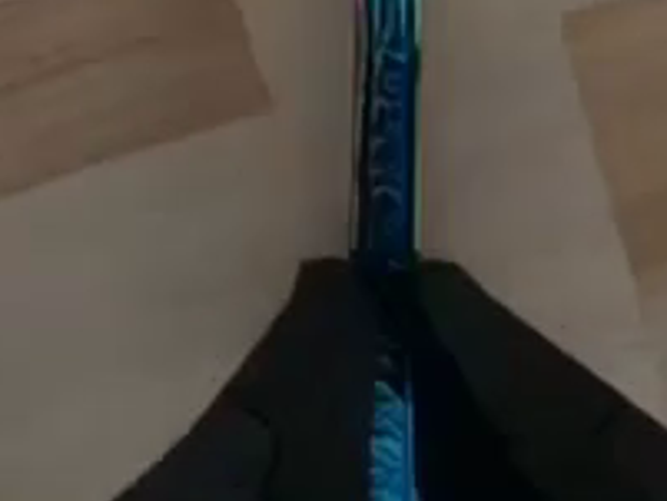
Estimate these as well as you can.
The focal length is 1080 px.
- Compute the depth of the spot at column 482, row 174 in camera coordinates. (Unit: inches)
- Depth: 3.8 in.
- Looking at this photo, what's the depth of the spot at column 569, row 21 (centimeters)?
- The spot at column 569, row 21 sits about 9.3 cm away.
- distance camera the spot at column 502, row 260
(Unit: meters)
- Estimated at 0.100 m.
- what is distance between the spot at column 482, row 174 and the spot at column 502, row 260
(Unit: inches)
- It comes to 0.3 in.
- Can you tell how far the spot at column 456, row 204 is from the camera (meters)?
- I'd say 0.098 m.
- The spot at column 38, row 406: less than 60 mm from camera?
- no
